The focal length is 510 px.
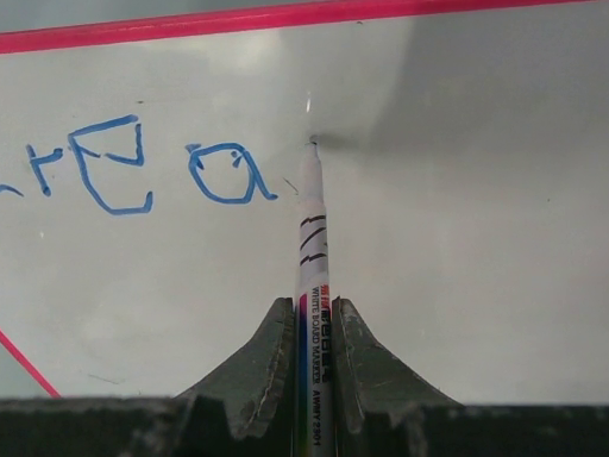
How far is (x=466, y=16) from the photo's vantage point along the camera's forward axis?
157 millimetres

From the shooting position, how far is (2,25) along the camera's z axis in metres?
0.444

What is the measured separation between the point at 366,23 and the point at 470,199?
85mm

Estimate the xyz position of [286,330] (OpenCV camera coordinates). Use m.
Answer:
(-0.004, 0.023, 0.113)

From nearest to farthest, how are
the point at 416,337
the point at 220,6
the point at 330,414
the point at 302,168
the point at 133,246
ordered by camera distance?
the point at 330,414
the point at 302,168
the point at 133,246
the point at 416,337
the point at 220,6

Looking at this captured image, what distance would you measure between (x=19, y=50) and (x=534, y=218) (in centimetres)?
20.2

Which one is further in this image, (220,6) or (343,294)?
(220,6)

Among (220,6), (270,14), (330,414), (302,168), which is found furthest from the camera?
(220,6)

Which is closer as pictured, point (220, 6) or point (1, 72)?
point (1, 72)

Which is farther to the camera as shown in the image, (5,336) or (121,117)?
(5,336)

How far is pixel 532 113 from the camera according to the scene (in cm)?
17.9

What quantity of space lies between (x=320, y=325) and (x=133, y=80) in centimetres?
11.1

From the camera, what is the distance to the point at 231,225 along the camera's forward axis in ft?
0.733

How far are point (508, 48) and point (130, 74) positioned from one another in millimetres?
125

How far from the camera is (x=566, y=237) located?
0.719ft

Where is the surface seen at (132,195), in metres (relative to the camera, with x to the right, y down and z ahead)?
(-0.071, -0.013, 0.214)

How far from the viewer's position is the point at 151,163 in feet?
0.663

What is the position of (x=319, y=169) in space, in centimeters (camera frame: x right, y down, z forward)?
(0.5, -2.1, 18.3)

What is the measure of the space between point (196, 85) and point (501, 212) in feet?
0.428

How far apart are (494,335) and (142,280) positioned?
185 millimetres

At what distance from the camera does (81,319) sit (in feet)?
0.909

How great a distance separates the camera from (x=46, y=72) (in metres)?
0.178

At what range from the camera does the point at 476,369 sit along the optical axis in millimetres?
294
